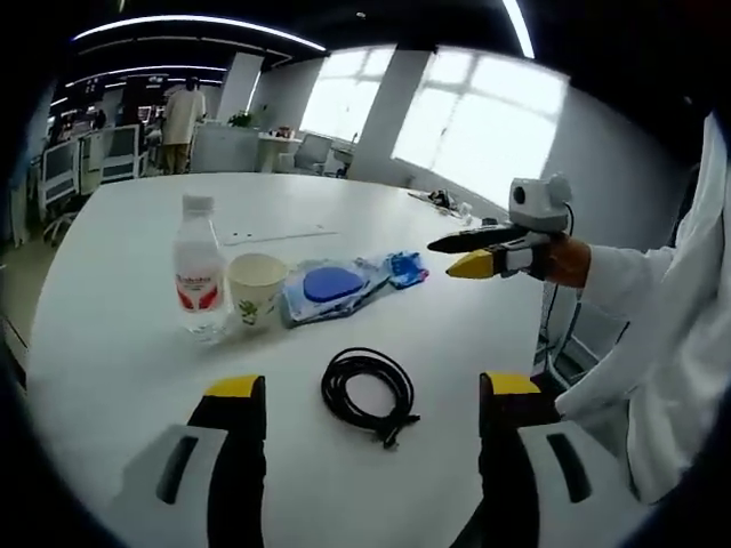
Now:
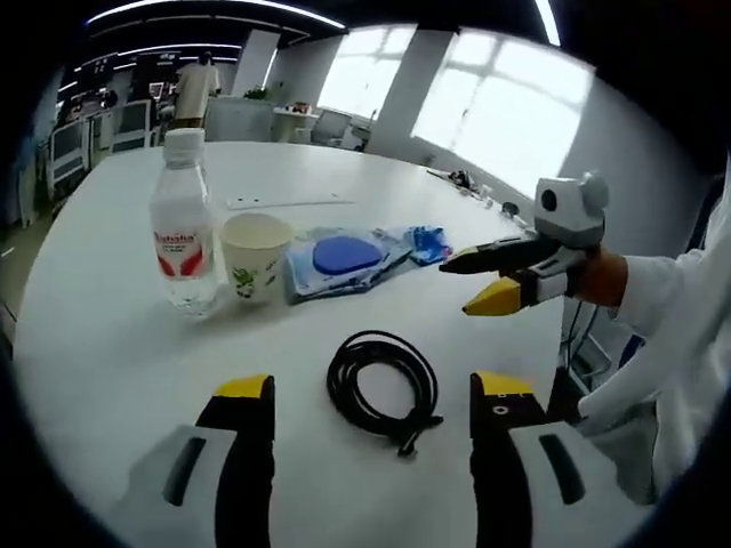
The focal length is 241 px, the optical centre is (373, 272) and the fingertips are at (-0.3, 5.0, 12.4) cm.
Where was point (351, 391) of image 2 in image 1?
[342, 397]
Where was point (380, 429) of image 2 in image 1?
[368, 425]
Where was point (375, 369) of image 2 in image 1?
[360, 378]
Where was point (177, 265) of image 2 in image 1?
[196, 300]
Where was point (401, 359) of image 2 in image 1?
[382, 370]
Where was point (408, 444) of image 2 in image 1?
[390, 438]
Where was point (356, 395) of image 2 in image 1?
[346, 400]
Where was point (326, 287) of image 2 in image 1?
[316, 313]
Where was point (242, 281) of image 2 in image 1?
[247, 311]
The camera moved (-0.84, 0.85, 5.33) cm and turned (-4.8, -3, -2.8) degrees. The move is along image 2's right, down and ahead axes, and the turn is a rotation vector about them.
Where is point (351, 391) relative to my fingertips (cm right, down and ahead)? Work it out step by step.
Same point in image 1: (342, 397)
Lens distortion: too large to triangulate
Depth ≈ 19.1 cm
Right of the camera ≈ -1.8 cm
Down from the camera ≈ 10.4 cm
From the fingertips = (right, down, depth) - fingertips = (-1.8, 10.4, 19.1) - (-0.3, 5.0, 12.4) = (-1.5, 5.4, 6.7) cm
If I closed now, would that point be between the fingertips? no
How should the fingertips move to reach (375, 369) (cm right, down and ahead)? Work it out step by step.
Same point in image 1: (360, 378)
Lens distortion: too large to triangulate
Depth ≈ 23.0 cm
Right of the camera ≈ 0.2 cm
Down from the camera ≈ 9.8 cm
From the fingertips = (right, down, depth) - fingertips = (0.2, 9.8, 23.0) - (-0.3, 5.0, 12.4) = (0.5, 4.8, 10.6) cm
If I closed now, would that point be between the fingertips? no
